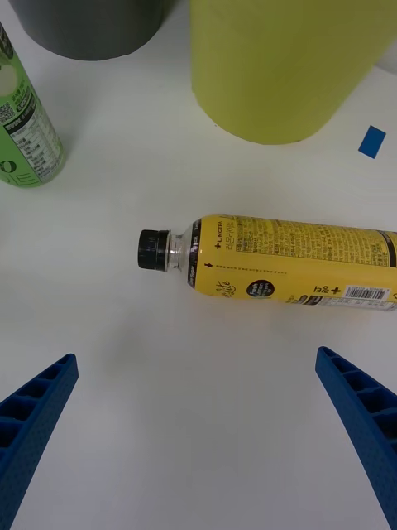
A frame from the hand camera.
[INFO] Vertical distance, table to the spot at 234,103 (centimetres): 4.0
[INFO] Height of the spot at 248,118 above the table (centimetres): 2.9
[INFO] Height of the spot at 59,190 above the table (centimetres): 0.0
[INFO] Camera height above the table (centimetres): 27.0
